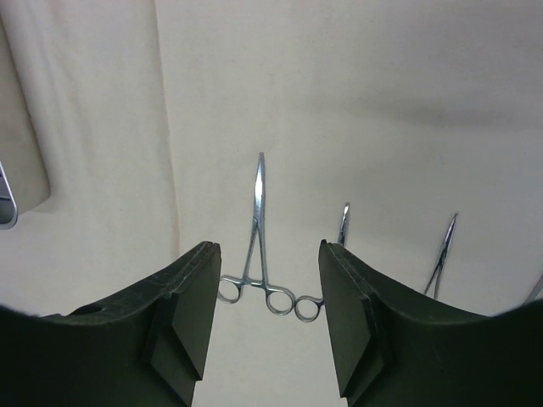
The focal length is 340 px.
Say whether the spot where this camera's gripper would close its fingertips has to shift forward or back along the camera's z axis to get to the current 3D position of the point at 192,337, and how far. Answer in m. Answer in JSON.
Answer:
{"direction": "back", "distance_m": 0.048}

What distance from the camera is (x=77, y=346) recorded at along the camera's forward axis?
46 millimetres

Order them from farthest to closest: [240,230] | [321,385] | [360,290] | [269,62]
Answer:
[321,385], [240,230], [269,62], [360,290]

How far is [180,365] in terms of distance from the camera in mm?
89

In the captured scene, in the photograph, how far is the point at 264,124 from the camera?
0.806 feet

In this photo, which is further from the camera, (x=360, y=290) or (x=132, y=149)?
(x=132, y=149)

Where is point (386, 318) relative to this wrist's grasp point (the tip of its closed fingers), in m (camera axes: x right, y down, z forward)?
(0.026, 0.005, -0.082)

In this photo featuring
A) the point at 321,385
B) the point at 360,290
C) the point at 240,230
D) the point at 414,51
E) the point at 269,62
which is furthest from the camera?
the point at 321,385

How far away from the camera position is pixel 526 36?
0.187 m

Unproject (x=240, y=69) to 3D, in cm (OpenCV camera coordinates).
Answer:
(-2.0, -9.4, 23.4)

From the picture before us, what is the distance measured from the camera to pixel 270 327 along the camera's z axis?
0.328 meters

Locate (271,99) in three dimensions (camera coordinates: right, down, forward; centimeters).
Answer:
(0.2, -7.3, 23.7)

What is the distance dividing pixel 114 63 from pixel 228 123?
100mm

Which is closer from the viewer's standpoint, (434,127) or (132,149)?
(434,127)

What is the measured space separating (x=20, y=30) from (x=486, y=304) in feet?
1.409

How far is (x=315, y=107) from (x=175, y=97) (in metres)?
0.107

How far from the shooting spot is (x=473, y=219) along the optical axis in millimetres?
237

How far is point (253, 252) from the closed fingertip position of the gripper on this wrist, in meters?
0.149

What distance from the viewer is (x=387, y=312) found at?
0.228ft

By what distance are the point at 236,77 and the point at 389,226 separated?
15.8 cm

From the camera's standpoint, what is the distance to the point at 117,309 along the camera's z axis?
0.237 ft

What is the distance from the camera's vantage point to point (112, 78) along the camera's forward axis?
0.855 ft

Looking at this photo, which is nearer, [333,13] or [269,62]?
[333,13]

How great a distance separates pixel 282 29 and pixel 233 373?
0.344 meters

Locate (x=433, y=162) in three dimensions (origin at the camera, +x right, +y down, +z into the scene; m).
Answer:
(0.113, -0.027, 0.228)

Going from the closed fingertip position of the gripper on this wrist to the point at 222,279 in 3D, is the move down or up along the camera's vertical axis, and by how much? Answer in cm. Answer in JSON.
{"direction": "down", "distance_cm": 5.4}

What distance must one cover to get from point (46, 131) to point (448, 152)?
13.03 inches
